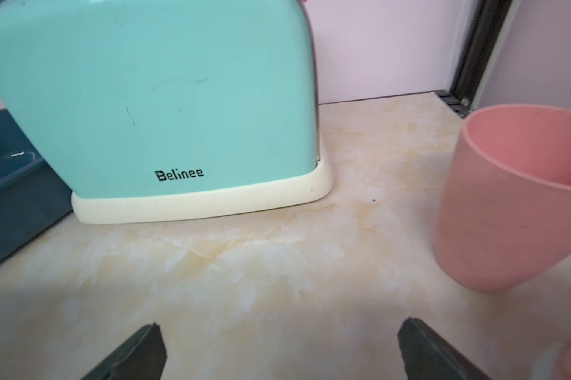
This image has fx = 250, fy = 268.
Input: How much farther forward along the approach axis is the mint toaster at (149, 94) than the fingertips, in cm? Roughly is fine.
Output: 14
Input: What horizontal-and-vertical displacement aligns the gripper with the pink cup at (532, 195), in cm? Roughly is fine. Count right and up as positive.
Output: (12, 3)
Input: if the hand moves 2.9 cm straight ahead, does it still fall short of the pink cup at (532, 195)
Answer yes or no.
Output: yes
Input: how far to strafe and how far to raise or lower to aim at the mint toaster at (149, 94)
(in cm) Roughly is fine. Positive means right and up.
Output: (-11, 6)
